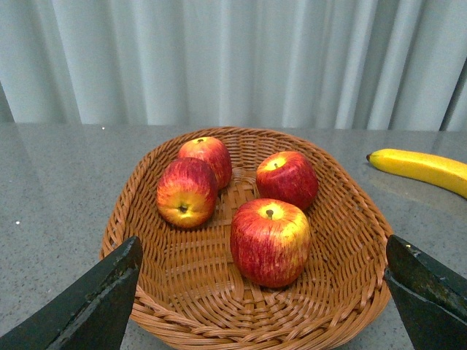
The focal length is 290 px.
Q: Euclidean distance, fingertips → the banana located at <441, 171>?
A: approx. 17.2 inches
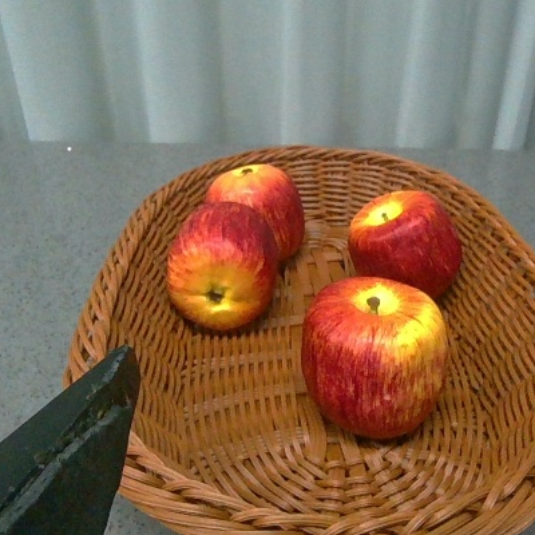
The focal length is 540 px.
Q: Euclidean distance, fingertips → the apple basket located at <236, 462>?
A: approx. 6.5 inches
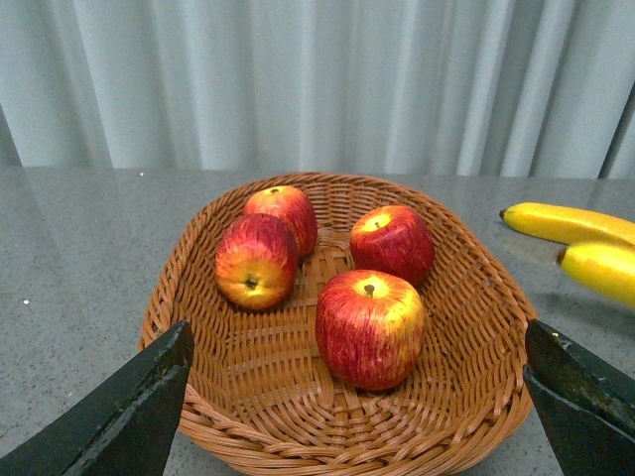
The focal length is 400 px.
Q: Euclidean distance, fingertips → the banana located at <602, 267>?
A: approx. 11.9 inches
